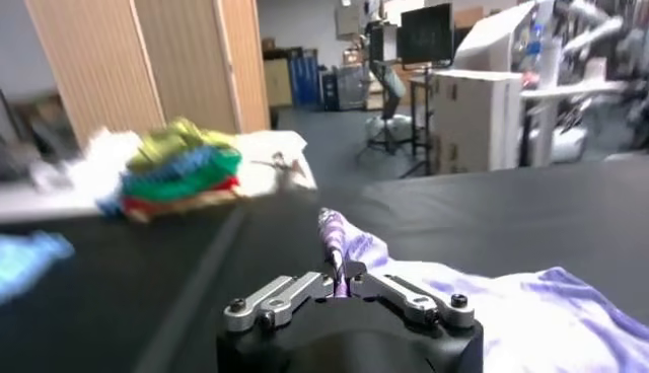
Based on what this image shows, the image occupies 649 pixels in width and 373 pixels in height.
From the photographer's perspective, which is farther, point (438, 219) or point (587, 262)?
point (438, 219)

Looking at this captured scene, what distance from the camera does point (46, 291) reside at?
42.8cm

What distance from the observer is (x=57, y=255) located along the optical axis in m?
0.513

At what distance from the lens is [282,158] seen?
35.02 inches

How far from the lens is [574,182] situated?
0.539 meters

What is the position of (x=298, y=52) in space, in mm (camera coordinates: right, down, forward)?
(-535, -2760, 6802)

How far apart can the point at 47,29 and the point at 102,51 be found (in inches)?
9.29

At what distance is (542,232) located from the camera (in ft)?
1.384

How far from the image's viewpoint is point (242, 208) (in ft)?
1.980

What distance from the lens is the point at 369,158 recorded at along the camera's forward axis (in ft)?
11.006

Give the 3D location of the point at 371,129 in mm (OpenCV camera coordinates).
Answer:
(554, -685, 3943)

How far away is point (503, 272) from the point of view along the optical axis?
1.191 feet

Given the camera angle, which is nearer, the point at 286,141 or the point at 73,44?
the point at 286,141

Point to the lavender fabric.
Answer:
[335,238]

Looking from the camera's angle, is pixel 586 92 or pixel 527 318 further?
pixel 586 92

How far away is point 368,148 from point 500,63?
1.639 meters

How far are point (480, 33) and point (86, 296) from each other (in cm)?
290.1

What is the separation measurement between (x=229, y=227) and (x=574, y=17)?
2.890 meters
